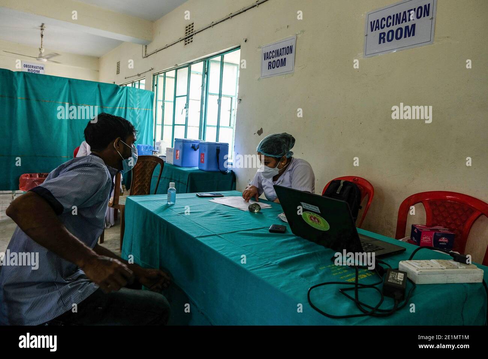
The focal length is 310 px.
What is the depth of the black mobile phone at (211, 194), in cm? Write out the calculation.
Opposite edges: (196, 194), (223, 194)
Physical size across the line of sight ≈ 21.8 cm
Size in pixels = 223 - 196 = 27 px
Depth = focal length * physical size / size in pixels = 310 * 21.8 / 27 = 250.3 cm
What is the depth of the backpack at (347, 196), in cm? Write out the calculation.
Opposite edges: (328, 182), (361, 208)
Physical size across the line of sight ≈ 31.9 cm
Size in pixels = sqrt((361 - 328)^2 + (208 - 182)^2) = 42 px
Depth = focal length * physical size / size in pixels = 310 * 31.9 / 42 = 235.5 cm
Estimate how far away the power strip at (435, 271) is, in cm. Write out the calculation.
Opposite edges: (399, 270), (480, 268)
Physical size across the line of sight ≈ 27.4 cm
Size in pixels = sqrt((480 - 399)^2 + (270 - 268)^2) = 81 px
Depth = focal length * physical size / size in pixels = 310 * 27.4 / 81 = 104.9 cm
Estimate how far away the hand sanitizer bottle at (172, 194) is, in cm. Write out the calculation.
Opposite edges: (172, 182), (171, 204)
Physical size across the line of sight ≈ 15.3 cm
Size in pixels = sqrt((172 - 171)^2 + (204 - 182)^2) = 22 px
Depth = focal length * physical size / size in pixels = 310 * 15.3 / 22 = 215.6 cm
